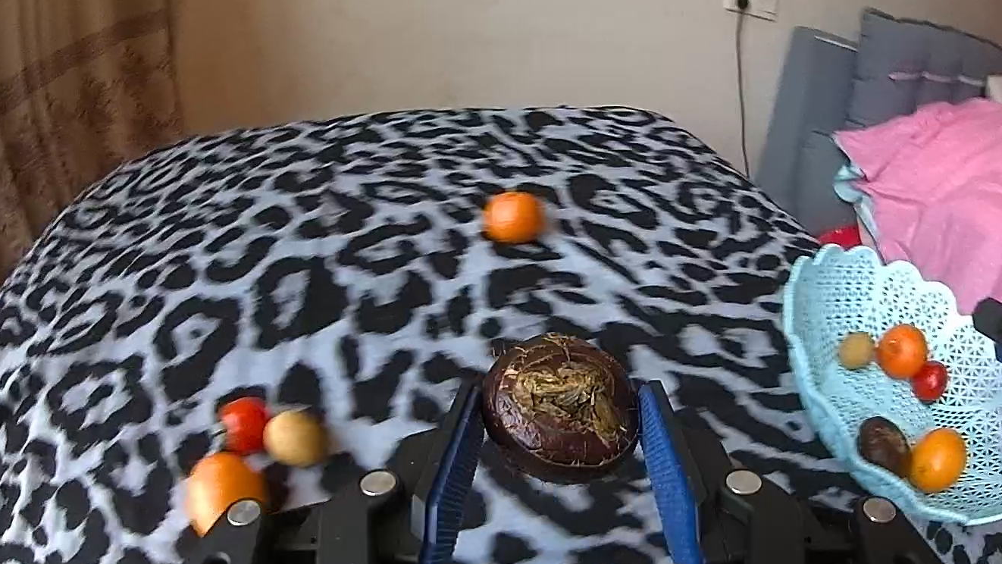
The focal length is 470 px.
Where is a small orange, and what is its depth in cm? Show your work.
Pixel: (515, 217)
Edges: (482, 217), (545, 217)
Size in the image = 545 − 482 = 63 px
True size ≈ 4.3 cm
Distance from the camera = focal length × true size / size in the image = 470 × 4.3 / 63 = 32.1 cm
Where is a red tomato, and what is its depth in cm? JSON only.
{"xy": [243, 424], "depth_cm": 17.3}
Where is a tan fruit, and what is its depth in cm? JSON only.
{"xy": [293, 437], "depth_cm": 17.6}
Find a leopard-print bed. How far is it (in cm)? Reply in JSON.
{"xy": [337, 305], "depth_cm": 26.0}
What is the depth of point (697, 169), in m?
0.460
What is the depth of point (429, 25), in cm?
96.0
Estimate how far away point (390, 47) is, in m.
0.969
